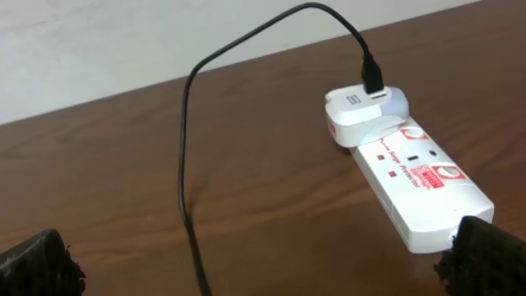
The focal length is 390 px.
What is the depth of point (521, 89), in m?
0.404
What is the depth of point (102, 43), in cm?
58.6
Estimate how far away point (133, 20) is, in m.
0.574
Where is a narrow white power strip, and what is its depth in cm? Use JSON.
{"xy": [428, 193], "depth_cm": 27.9}
